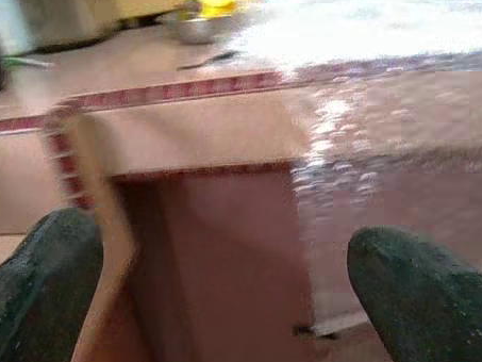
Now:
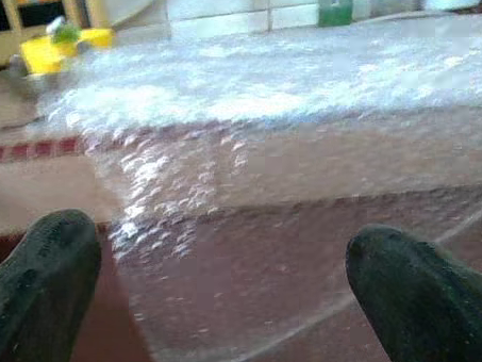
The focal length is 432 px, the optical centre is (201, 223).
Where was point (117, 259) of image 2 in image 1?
[297, 194]
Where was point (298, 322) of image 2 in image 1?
hidden
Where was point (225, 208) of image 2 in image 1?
[418, 146]
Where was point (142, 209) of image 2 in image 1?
[329, 144]
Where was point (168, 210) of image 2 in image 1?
[357, 146]
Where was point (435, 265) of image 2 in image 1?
on the gripper
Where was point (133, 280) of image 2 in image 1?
[309, 216]
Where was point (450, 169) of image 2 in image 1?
out of view
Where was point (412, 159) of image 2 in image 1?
out of view
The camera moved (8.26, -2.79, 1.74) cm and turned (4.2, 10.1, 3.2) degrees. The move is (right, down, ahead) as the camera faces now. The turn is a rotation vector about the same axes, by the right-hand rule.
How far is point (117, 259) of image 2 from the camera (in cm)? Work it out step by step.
Match in image 1: (297, 194)
Lens distortion: small
With the camera's turn undone = (297, 194) rotated by (-4.2, -10.1, -3.2) degrees = (218, 223)
Shift in x = 218 - 117 = 101 px
Pixels from centre = 218 - 201 = 17 px
Depth = (focal length * move right - pixels from centre * move ahead) / shift = (432 * 8.26 - 17 * 1.74) / 101 = (3568.32 - 29.58) / 101 = 3538.74 / 101 = 35.0 cm
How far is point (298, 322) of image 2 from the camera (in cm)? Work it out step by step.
Match in image 1: hidden, so can't triangulate
Depth by eye: about 39.1 cm
